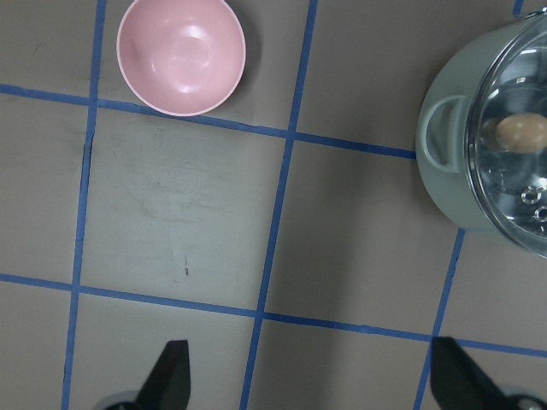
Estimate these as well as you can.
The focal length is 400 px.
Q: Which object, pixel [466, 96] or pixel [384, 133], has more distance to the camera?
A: pixel [384, 133]
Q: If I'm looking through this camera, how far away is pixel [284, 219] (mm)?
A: 501 mm
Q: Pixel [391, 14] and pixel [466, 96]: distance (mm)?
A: 161 mm
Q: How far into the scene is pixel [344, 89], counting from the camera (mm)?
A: 476 mm
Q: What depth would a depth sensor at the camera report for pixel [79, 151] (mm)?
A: 480 mm
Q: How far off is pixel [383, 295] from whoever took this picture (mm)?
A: 521 mm
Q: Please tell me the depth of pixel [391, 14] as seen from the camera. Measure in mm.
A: 463 mm
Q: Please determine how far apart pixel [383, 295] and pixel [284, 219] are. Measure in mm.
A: 167 mm
